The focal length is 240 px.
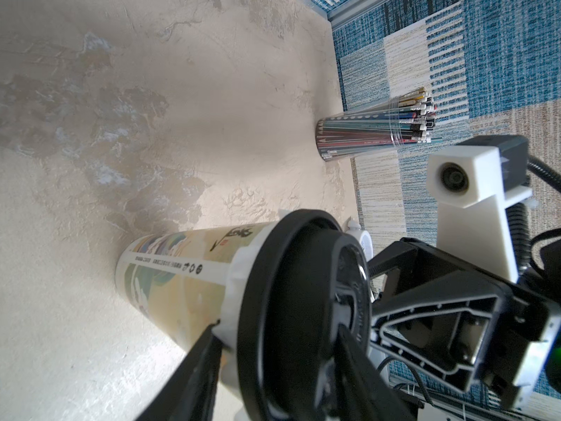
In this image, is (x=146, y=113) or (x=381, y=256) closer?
(x=381, y=256)

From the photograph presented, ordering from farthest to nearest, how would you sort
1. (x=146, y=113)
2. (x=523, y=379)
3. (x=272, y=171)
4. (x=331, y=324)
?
(x=272, y=171), (x=146, y=113), (x=523, y=379), (x=331, y=324)

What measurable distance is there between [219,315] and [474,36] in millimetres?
660

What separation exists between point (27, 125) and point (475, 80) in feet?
2.25

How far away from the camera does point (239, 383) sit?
0.252 feet

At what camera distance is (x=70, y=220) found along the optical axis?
0.576ft

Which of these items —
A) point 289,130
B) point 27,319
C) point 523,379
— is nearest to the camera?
point 523,379

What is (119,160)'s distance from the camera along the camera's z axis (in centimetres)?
20.2

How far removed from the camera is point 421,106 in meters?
0.36

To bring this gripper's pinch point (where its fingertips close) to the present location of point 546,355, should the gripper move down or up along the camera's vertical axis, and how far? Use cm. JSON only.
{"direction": "down", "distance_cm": 3.0}

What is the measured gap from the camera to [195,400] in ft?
0.22

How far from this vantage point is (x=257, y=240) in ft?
0.30

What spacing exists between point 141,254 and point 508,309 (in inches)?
9.47

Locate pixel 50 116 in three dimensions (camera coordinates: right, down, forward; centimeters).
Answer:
(-16.8, -6.4, 16.7)

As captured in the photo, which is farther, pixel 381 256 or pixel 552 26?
pixel 552 26

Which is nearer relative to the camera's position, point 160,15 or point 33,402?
point 33,402

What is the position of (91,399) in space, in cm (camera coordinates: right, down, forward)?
(-14.7, 13.8, 18.4)

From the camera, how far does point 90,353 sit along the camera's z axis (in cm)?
18.4

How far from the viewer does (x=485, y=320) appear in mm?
144

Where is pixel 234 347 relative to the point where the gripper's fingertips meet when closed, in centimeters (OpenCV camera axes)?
(-1.4, -0.5, -1.7)

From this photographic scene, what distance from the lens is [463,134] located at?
51.6 cm

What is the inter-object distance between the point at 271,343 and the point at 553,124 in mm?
643

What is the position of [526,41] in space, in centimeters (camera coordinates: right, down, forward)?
(44.7, -28.7, 42.7)

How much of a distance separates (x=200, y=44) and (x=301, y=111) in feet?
0.69

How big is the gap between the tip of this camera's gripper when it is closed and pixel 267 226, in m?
0.04

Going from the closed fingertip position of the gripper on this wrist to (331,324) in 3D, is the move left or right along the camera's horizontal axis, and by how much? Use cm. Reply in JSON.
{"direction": "right", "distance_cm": 1.7}

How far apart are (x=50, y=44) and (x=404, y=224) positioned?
0.71 metres
